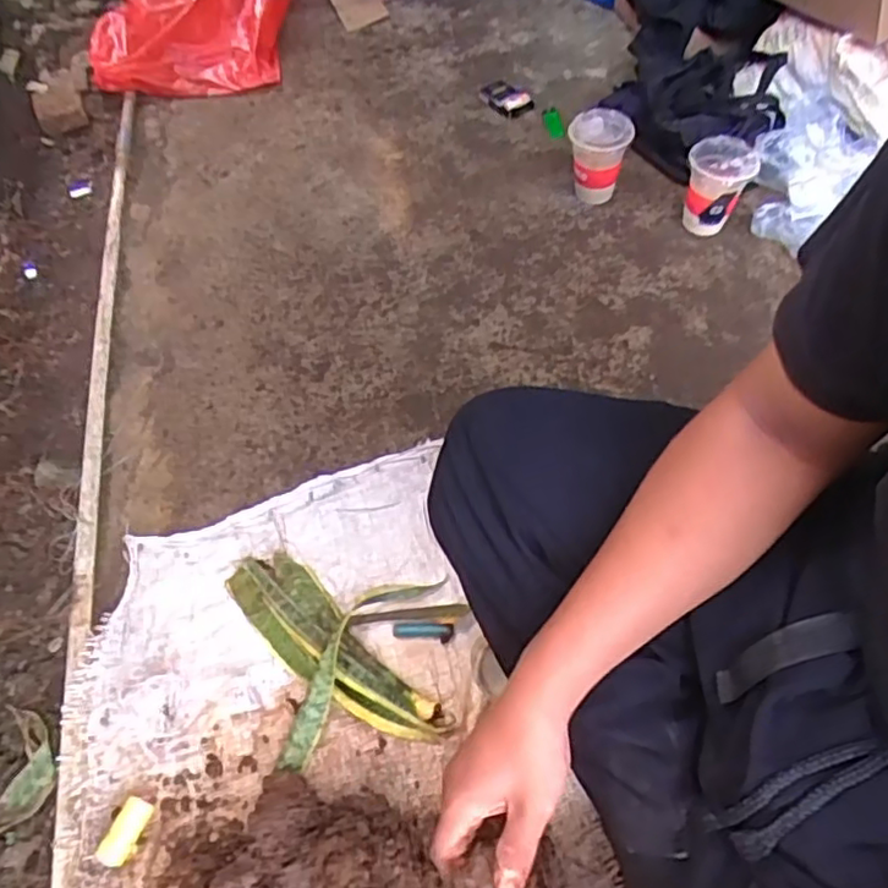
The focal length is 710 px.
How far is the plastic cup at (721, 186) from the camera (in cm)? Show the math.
Edges: (741, 139), (683, 228)
Actual size ≈ 15.1 cm
Size in the image = √((741 − 683)² + (228 − 139)²) = 106 px
Distance = focal length × actual size ÷ size in the image = 710 × 15.1 ÷ 106 = 101.1 cm
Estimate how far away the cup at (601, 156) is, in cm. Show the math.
Edges: (615, 109), (581, 202)
Actual size ≈ 14.8 cm
Size in the image = √((615 − 581)² + (202 − 109)²) = 99 px
Distance = focal length × actual size ÷ size in the image = 710 × 14.8 ÷ 99 = 106.1 cm
